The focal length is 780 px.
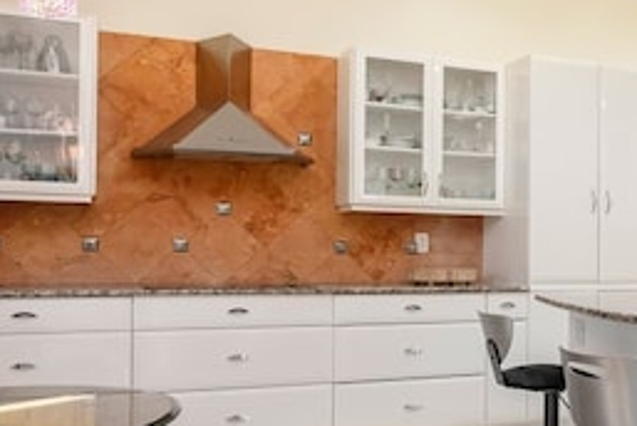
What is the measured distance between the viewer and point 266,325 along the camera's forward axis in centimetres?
414

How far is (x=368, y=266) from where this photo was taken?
15.9ft

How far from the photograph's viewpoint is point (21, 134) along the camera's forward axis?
14.2ft

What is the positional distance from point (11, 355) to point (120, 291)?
20.7 inches

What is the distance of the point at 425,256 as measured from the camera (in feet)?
16.2

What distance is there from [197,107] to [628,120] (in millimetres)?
2606

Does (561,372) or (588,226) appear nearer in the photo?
(561,372)

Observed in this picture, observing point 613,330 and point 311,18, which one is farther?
point 311,18

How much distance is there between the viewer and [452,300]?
14.3 feet

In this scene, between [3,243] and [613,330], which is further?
[3,243]

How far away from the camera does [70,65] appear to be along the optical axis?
4.33 m

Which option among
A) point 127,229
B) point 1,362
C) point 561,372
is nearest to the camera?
point 561,372

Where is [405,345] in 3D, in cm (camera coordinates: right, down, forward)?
(49, 73, 428)

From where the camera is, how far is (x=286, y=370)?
13.6ft

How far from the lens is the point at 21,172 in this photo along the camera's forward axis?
14.0 ft

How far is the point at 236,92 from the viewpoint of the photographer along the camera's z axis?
4389 millimetres

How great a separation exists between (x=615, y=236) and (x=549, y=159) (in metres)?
0.67

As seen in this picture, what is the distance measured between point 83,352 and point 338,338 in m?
1.20

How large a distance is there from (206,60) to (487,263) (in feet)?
6.86

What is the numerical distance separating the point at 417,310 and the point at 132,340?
1446 millimetres

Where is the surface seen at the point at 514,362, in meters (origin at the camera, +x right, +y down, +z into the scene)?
(1.15, 0.89, 4.44)

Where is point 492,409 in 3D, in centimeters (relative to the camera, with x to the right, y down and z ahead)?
(99, 113, 433)

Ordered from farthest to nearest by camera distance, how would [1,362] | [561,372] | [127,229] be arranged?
[127,229] → [1,362] → [561,372]
